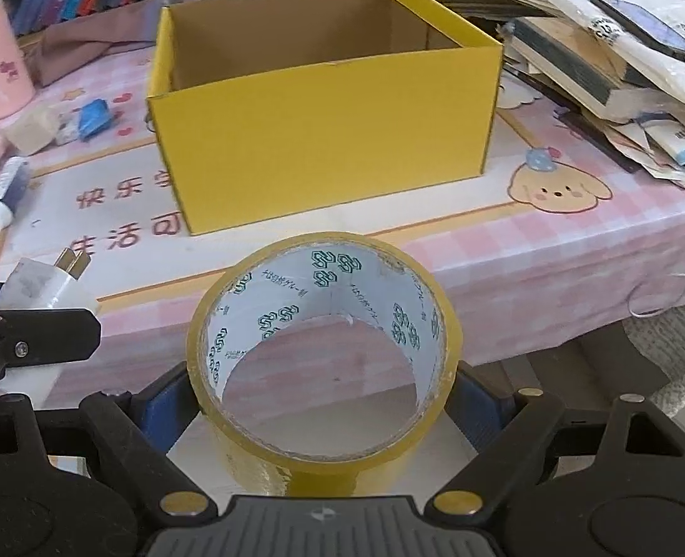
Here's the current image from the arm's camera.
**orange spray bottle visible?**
No

**How far off is the tape roll at (324, 354) from whoever took this picture? Give it in inches. Number only.**
13.4

**How far is the yellow box at (330, 117) from where the picture was taken? Give it in inches. Number only.**
11.8

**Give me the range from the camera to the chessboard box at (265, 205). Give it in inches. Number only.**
No chessboard box in this image

**I'd like the distance from the camera to the tablecloth at (555, 273). Give it in inches. Number only.**
14.1

